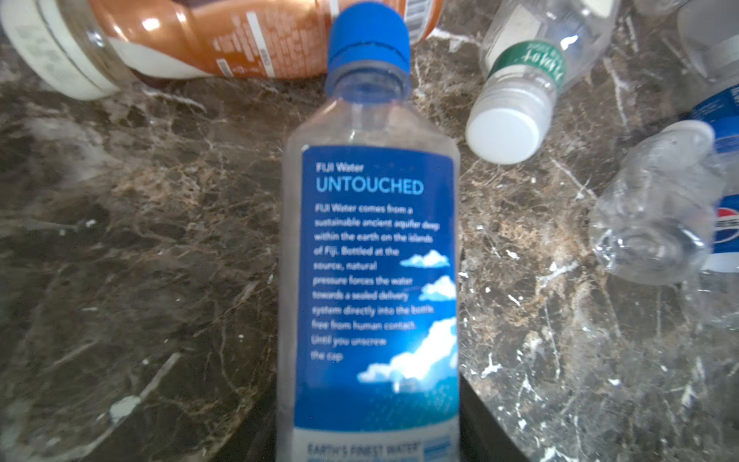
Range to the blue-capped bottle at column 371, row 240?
Estimated at 6.1 cm.
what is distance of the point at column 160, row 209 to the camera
11.4 cm or so.
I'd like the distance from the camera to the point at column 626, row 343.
18.8 cm, roughly.
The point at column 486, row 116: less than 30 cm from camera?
Yes.
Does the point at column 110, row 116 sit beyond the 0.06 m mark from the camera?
Yes.
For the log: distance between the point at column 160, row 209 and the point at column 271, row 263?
My estimate is 5.2 cm.
